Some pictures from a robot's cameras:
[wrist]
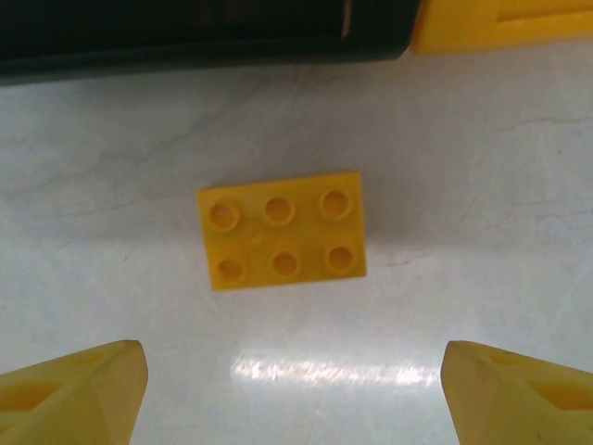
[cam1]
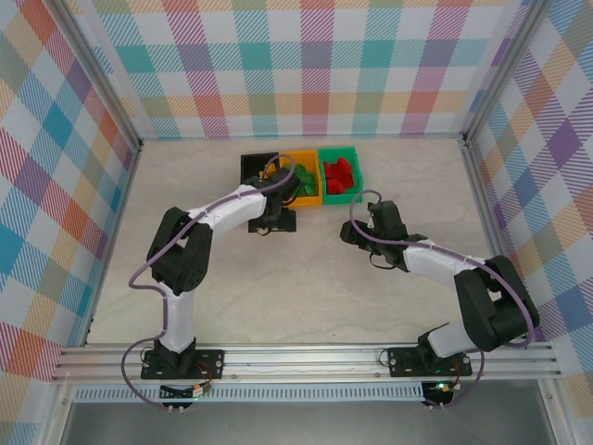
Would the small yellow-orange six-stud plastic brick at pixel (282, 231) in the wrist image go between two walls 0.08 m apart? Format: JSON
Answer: {"value": true}
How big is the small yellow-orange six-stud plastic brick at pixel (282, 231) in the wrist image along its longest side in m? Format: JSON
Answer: {"value_m": 0.048}
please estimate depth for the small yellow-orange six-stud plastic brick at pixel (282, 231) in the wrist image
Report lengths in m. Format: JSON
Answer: {"value_m": 0.107}
